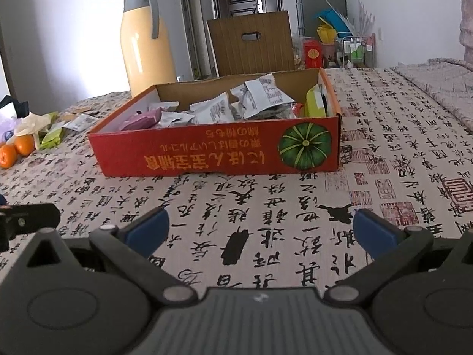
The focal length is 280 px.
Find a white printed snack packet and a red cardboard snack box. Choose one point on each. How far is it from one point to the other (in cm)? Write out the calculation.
White printed snack packet: at (218, 112), depth ≈ 33.9 cm
Red cardboard snack box: at (300, 144), depth ≈ 30.2 cm
Offset in the image plane ≈ 10.2 cm
Depth offset = 33.9 - 30.2 = 3.7 cm
Distance = √(offset in the image plane² + depth offset²) = √(10.2² + 3.7²) = 10.9 cm
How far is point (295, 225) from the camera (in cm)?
24.9
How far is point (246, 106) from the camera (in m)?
0.341
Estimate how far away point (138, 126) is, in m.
0.376
